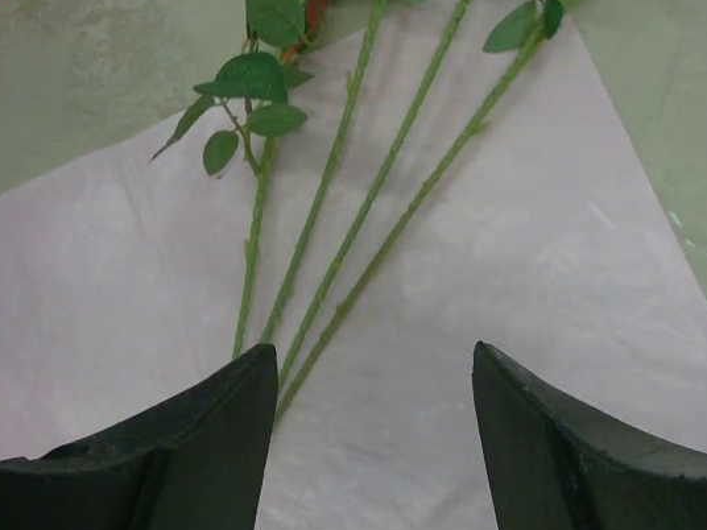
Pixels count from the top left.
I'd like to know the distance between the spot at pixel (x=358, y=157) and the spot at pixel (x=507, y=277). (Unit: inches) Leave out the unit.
4.2
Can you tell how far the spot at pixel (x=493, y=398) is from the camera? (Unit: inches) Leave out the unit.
4.7
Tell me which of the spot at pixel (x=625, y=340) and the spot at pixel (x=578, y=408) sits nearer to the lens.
spot at pixel (x=578, y=408)
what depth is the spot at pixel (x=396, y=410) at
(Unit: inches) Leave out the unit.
10.9
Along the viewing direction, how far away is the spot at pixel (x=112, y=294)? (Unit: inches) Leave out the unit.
13.0
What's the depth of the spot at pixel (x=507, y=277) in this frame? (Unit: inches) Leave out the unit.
10.6
